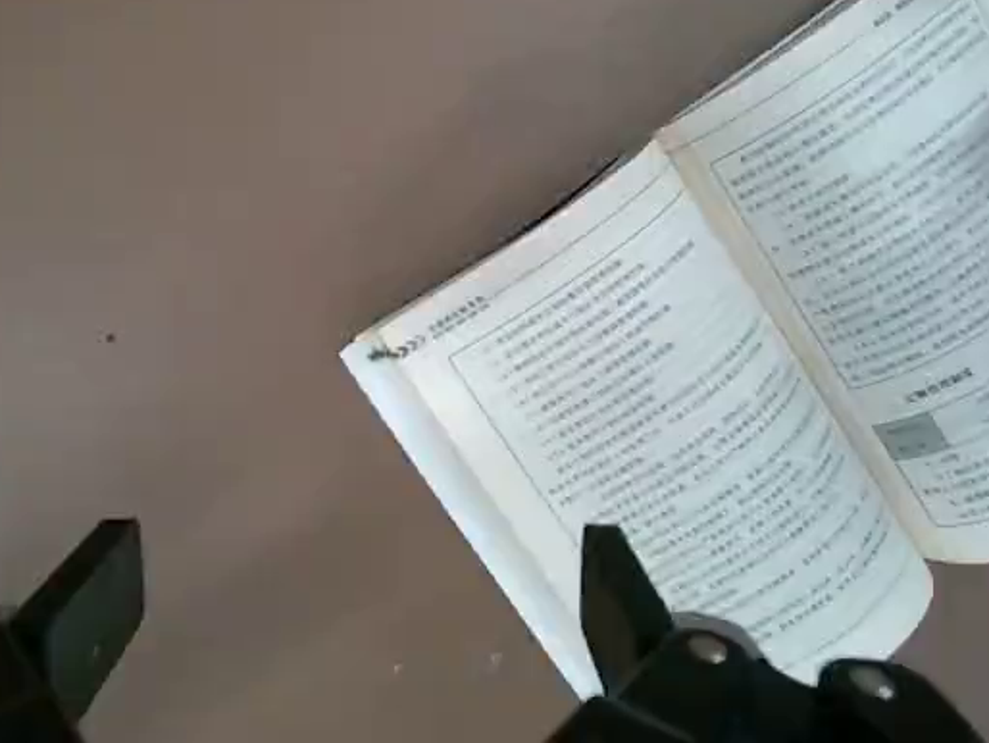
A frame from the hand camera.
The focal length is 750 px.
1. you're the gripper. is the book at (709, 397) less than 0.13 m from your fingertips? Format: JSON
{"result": false}
